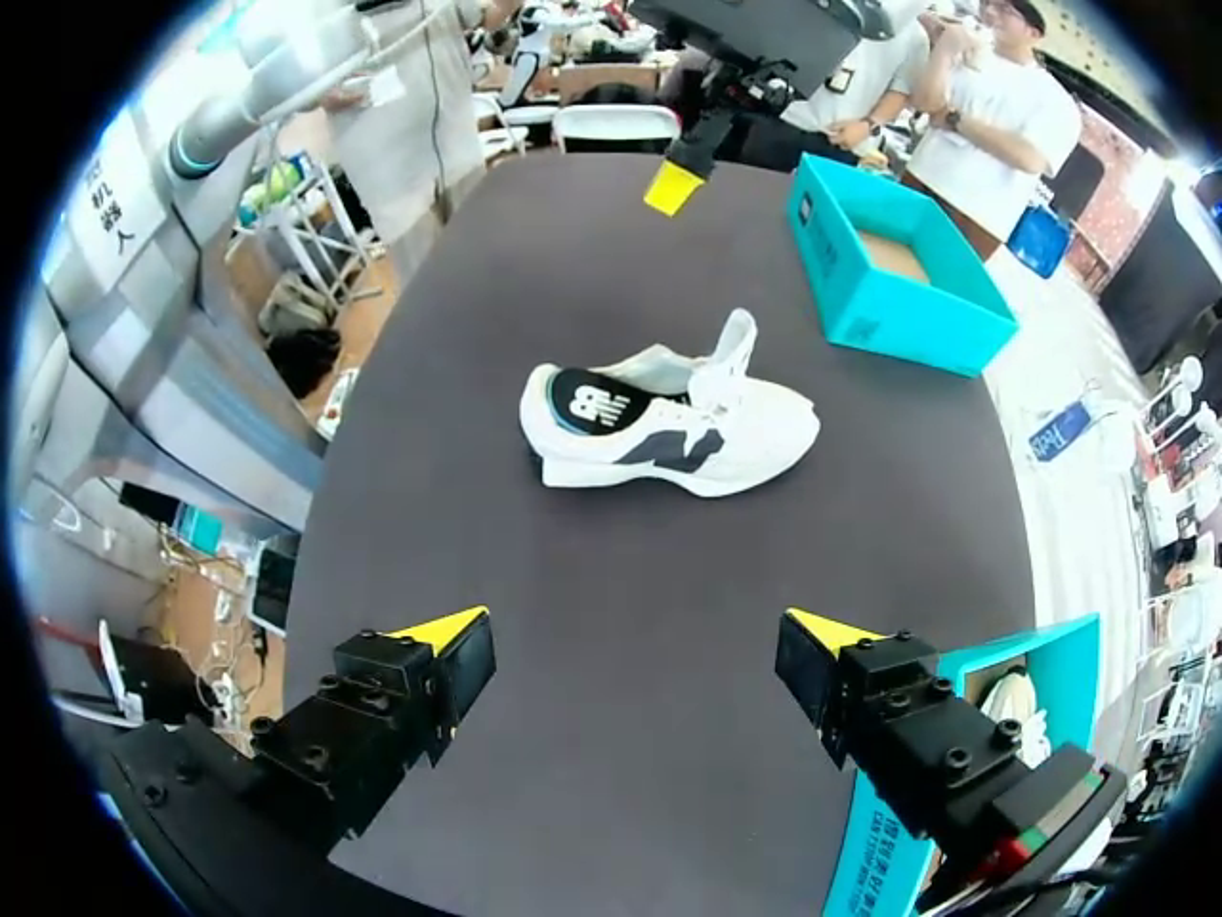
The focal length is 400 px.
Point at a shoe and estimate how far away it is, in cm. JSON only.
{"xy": [663, 415], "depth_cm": 31.3}
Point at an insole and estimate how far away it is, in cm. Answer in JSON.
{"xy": [596, 405], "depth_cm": 33.7}
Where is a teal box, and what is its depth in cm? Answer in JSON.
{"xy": [948, 323], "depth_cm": 39.8}
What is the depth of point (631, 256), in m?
0.547
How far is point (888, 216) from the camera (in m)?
0.572
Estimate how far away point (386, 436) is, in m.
0.416
